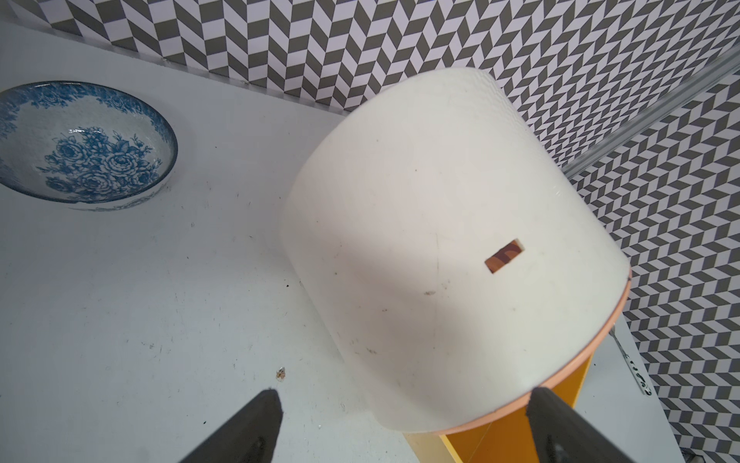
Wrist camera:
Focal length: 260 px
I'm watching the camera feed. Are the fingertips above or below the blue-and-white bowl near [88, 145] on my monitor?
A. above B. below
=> B
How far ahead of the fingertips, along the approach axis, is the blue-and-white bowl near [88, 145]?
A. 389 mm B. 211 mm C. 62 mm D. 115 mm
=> B
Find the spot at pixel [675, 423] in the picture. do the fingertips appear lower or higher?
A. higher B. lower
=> A
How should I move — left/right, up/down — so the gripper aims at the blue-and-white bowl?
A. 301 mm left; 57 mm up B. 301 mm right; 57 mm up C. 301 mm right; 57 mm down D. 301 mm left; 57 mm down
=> A
